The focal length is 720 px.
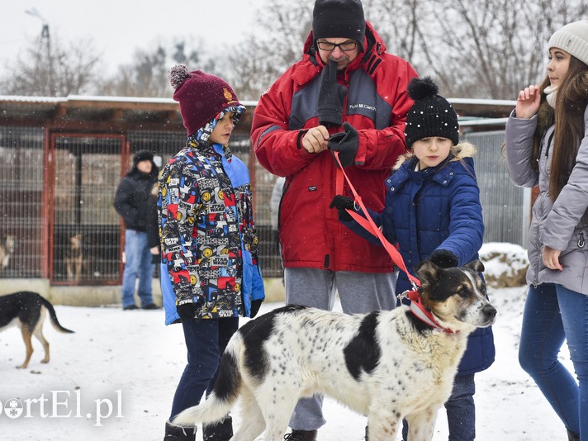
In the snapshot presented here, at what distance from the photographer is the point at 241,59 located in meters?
23.5

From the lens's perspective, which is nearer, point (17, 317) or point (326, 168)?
point (326, 168)

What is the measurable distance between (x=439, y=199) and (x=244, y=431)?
1.51 m

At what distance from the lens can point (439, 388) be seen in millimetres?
3148

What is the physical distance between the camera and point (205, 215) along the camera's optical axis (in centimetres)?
388

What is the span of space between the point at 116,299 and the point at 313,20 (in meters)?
8.66

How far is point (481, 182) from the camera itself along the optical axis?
35.4 ft

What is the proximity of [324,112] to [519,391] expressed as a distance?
2.97m

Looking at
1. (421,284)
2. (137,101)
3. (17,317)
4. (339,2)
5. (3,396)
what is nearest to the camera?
(421,284)

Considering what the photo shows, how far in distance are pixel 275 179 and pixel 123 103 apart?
2.60m

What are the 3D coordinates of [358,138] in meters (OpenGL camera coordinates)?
(0.32, 0.41, -3.56)

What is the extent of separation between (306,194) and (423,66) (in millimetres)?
19958

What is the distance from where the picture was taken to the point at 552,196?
3.38 metres

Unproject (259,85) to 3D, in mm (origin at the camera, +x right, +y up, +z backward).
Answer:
(-1003, 3950, -21107)

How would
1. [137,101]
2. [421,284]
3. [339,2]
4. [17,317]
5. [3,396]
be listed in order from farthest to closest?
[137,101] > [17,317] > [3,396] > [339,2] > [421,284]

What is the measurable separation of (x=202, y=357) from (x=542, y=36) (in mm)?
18426

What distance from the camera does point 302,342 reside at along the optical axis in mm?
3383

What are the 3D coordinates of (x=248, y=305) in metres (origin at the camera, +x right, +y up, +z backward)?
(-0.25, -0.47, -3.96)

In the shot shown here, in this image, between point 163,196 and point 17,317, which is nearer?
point 163,196

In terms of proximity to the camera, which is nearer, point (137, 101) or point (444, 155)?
point (444, 155)

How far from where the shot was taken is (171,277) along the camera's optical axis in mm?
3770

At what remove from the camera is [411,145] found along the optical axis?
3.56 metres

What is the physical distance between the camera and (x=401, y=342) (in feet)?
10.5
